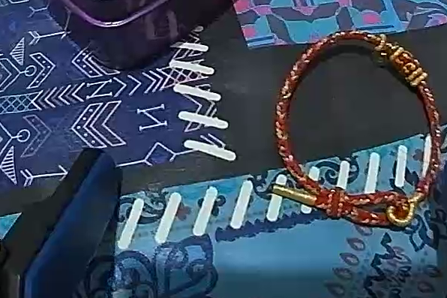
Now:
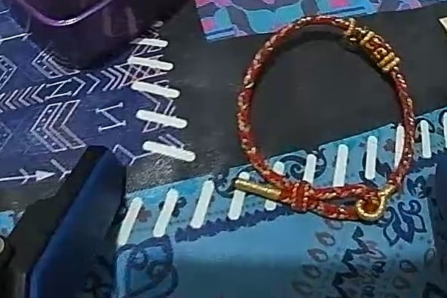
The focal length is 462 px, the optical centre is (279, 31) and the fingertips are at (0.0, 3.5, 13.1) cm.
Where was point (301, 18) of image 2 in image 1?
[336, 32]
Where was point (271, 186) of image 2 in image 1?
[307, 192]
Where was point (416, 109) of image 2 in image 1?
[443, 120]
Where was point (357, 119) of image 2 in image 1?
[388, 129]
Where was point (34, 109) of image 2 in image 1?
[74, 108]
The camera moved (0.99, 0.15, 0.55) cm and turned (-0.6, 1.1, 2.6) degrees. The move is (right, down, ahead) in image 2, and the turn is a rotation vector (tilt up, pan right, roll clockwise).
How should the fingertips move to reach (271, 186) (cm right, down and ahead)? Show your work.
In image 1: (307, 192)
Lens distortion: small
Without the rotation = (307, 192) rotated by (0.6, -1.1, -2.6) degrees = (305, 185)
Disparity in x = 305 − 271 = 34 px
Pixels from centre = 305 − 279 = 26 px
Depth = (focal length × move right − pixels from centre × move ahead) / disparity = (462 × 0.99 − 26 × 0.55) / 34 = (457.38 − 14.3) / 34 = 443.08 / 34 = 13.0 cm
Right of the camera = (x − centre x) × depth / focal length = (271 − 279) × 13.0 / 462 = -0.2 cm
Down from the camera = (y − centre y) × depth / focal length = (186 − 31) × 13.0 / 462 = 4.4 cm
From the fingertips = (right, down, depth) − fingertips = (-0.2, 4.4, 13.0) − (0.0, 3.5, 13.1) = (-0.2, 0.9, -0.1) cm
Between the fingers? maybe
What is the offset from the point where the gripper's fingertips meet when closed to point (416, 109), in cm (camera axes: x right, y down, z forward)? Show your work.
In image 1: (443, 120)
Lens distortion: too large to triangulate
Depth ≈ 14.3 cm
Right of the camera ≈ 4.4 cm
Down from the camera ≈ 2.5 cm
From the fingertips = (right, down, depth) − fingertips = (4.4, 2.5, 14.3) − (0.0, 3.5, 13.1) = (4.4, -1.0, 1.2) cm
Between the fingers? maybe
